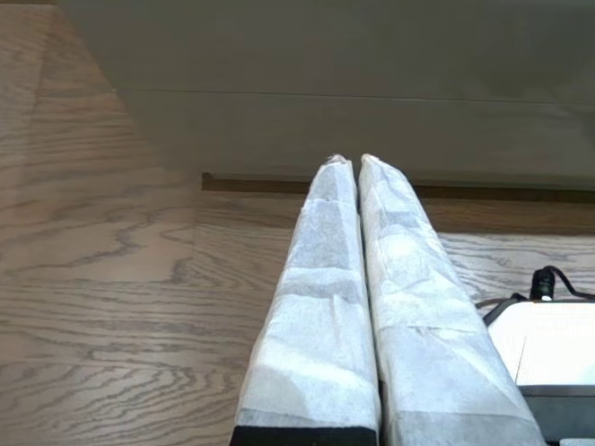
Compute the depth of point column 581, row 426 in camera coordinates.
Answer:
0.624 m
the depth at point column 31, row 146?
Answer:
1.006 m
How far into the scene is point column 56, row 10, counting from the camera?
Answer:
1.081 m
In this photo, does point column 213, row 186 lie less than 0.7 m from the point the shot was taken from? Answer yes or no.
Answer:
no
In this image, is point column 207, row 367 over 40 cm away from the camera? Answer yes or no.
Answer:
yes
